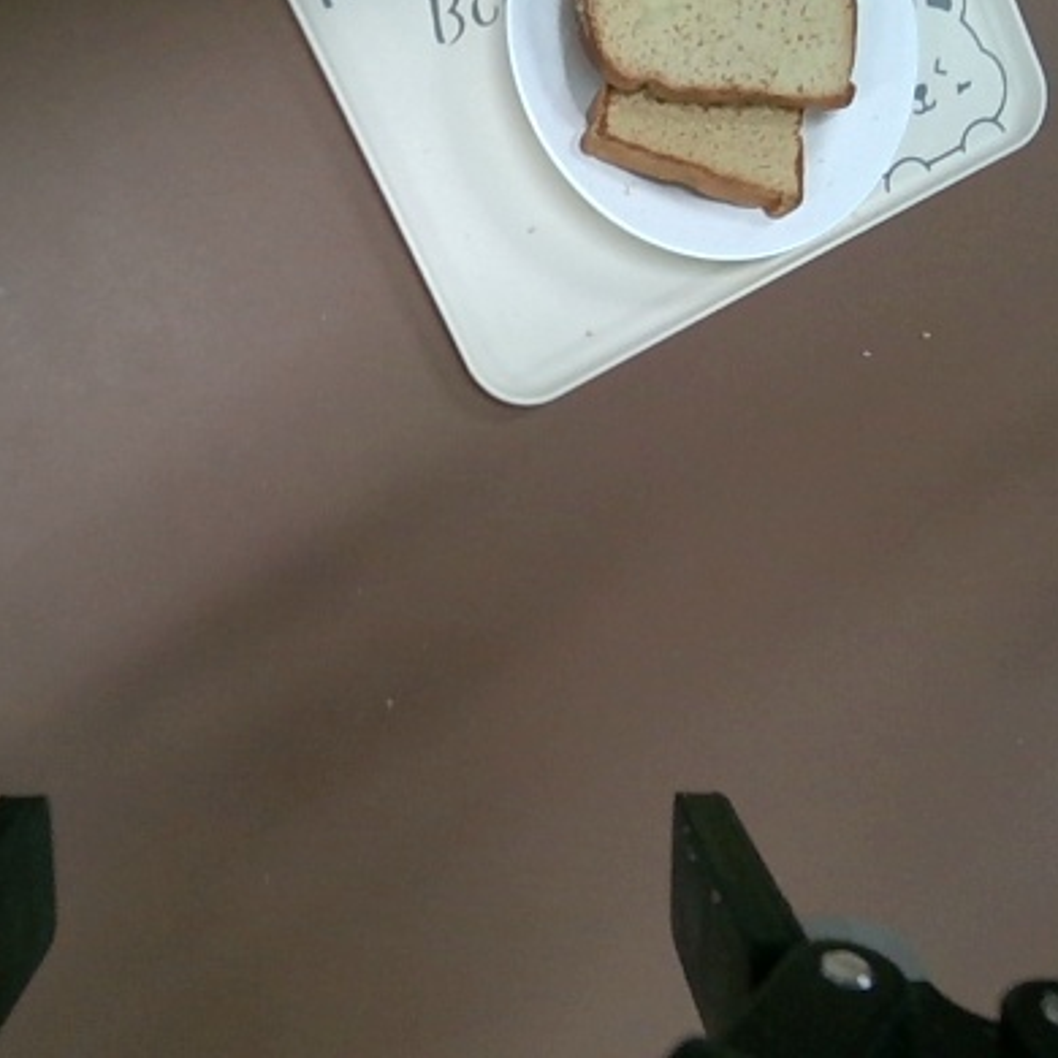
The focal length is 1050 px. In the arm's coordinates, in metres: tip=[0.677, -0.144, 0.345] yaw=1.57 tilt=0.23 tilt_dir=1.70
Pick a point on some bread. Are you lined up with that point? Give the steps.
Bread: pixel (728, 150)
Spot straight below the gripper: (247, 513)
Error right in the picture ≈ 0.239 m
Error up in the picture ≈ 0.170 m
Picture right, in the arm's axes = (cos(yaw), sin(yaw)) = (cos(1.57), sin(1.57)) = (0.001, 1.000)
Picture up, in the arm's axes = (-sin(yaw), cos(yaw)) = (-1.000, 0.001)
Move = error right · picture right + error up · picture up = 0.239 · (0.001, 1.000) + 0.170 · (-1.000, 0.001) = (-0.170, 0.239) m
Goal = tip + move = (0.677, -0.144) + (-0.170, 0.239) = (0.507, 0.095) m
Distance to move = √((-0.170)² + 0.239²) = 0.293 m
Lined up (within 0.02 m)? 0.293 ≥ 0.02, so no
